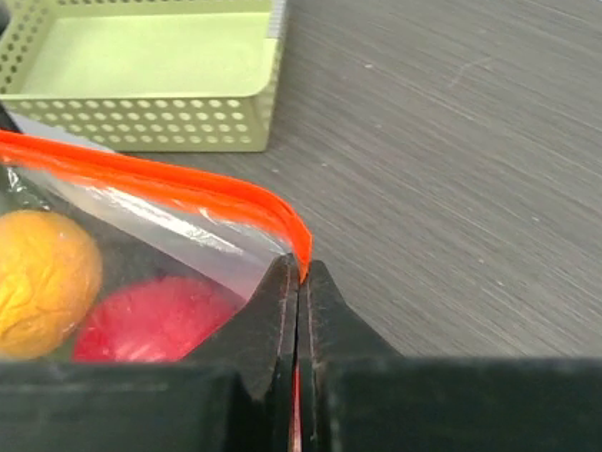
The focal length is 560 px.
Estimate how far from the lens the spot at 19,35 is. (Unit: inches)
22.2
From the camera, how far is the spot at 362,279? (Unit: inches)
16.7
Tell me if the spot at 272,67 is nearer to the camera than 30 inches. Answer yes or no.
yes
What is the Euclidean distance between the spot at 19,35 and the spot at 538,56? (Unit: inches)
20.3
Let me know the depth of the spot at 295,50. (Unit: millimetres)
560
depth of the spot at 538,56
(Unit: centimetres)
51.9
